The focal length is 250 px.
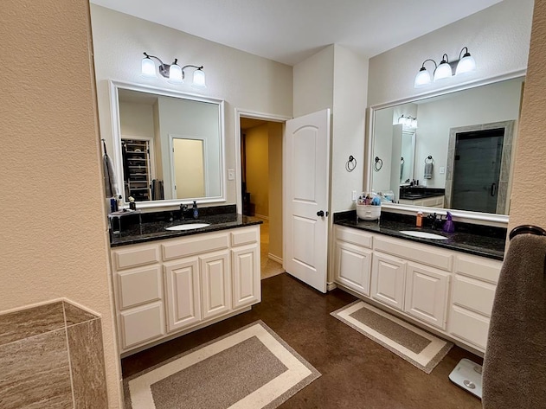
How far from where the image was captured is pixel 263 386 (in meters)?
1.58

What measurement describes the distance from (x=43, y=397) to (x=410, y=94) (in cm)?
313

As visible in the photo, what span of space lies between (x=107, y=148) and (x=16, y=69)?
1830 mm

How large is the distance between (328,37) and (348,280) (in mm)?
2484

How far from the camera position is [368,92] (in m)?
2.86

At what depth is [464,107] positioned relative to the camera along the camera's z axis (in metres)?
2.20

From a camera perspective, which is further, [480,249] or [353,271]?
[353,271]

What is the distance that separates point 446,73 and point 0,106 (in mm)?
2832

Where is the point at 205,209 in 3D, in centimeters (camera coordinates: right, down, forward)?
(-71, 5, 262)

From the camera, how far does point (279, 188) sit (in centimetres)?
349

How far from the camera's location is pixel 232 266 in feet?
7.28

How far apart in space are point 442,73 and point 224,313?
9.47 ft

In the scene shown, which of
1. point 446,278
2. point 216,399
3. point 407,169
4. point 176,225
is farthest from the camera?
point 407,169

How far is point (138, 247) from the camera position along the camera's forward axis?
1746 millimetres

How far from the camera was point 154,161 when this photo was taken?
235cm

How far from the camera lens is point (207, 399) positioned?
1.50m

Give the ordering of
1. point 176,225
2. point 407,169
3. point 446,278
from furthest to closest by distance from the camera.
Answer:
point 407,169 → point 176,225 → point 446,278

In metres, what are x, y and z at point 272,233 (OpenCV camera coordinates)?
(-0.01, 0.44, 3.79)

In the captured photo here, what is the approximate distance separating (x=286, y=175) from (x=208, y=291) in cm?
171

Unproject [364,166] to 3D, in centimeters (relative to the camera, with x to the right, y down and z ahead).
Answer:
(110, -46, 297)

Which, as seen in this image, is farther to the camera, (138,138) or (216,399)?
(138,138)

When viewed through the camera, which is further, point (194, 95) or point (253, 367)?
point (194, 95)

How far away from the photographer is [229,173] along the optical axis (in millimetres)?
2729
